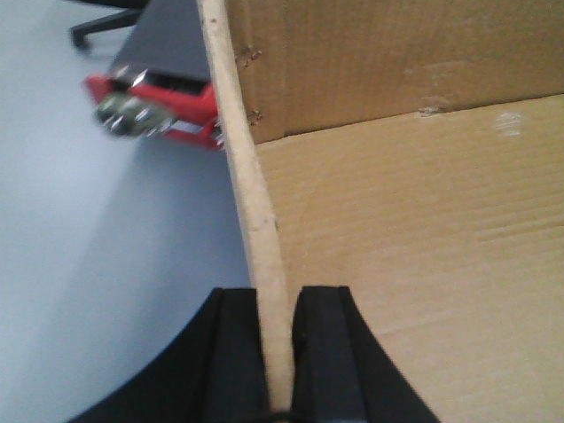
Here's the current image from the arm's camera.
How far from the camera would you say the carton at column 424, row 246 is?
29.8cm from the camera.
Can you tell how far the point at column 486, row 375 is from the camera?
Maybe 26.6cm.
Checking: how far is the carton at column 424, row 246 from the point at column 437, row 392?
8.9cm or so.
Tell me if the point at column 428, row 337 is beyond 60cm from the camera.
No.
